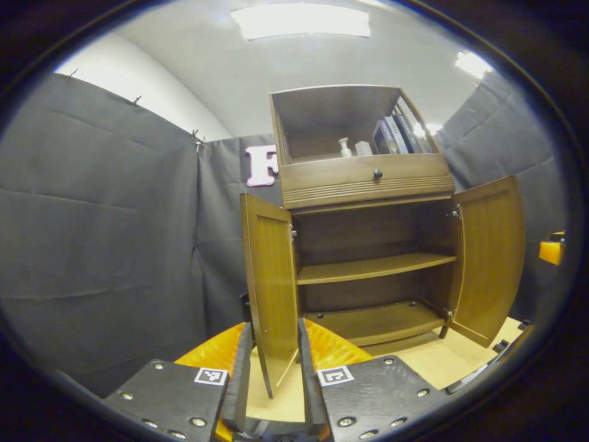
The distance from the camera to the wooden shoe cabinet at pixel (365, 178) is 0.352 meters.
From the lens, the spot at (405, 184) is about 0.343 meters away.
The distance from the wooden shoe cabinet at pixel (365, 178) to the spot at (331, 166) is 0.072 meters.
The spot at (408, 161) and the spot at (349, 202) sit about 0.177 meters from each other.
